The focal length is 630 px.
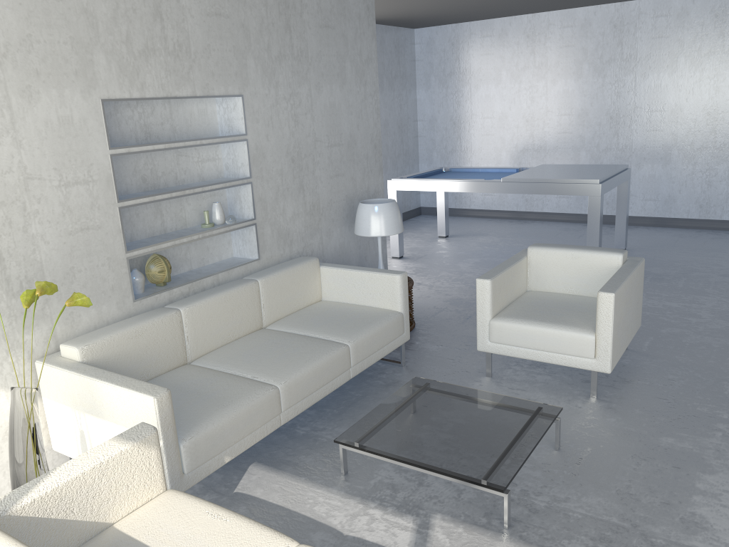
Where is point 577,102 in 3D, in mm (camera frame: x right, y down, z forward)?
(2533, -2026, 7501)

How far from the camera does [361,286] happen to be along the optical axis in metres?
3.92

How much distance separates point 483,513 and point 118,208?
2154 mm

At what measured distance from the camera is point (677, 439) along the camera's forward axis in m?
2.92

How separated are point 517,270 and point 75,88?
2583mm

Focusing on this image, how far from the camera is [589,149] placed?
7557mm

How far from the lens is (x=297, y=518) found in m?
2.52

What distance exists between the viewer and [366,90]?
4.71m

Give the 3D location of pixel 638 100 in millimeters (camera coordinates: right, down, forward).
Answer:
(3092, -1958, 7132)

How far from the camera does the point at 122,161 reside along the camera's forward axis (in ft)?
10.8

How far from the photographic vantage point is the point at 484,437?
2.67m

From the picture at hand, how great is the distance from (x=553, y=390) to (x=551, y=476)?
845mm

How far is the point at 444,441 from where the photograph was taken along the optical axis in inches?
105

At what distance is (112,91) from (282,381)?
1574 millimetres

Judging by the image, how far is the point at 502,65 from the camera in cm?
788

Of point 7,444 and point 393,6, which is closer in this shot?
point 7,444

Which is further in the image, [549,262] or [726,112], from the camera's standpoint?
[726,112]

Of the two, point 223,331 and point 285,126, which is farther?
point 285,126

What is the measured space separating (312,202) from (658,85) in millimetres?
4773

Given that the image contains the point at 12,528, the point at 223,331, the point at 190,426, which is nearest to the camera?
the point at 12,528

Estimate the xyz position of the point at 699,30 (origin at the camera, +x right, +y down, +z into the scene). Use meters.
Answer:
(3.53, -2.55, 6.65)

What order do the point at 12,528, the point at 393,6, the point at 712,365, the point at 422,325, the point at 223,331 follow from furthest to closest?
the point at 393,6 > the point at 422,325 > the point at 712,365 > the point at 223,331 > the point at 12,528

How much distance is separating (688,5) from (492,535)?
6.44m
